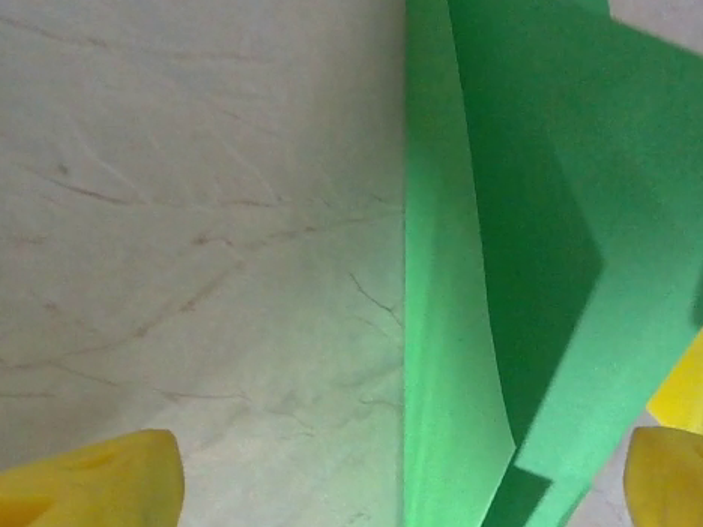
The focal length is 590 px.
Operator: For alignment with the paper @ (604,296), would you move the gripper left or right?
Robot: right
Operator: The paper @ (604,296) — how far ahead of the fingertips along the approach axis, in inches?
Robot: 1.2
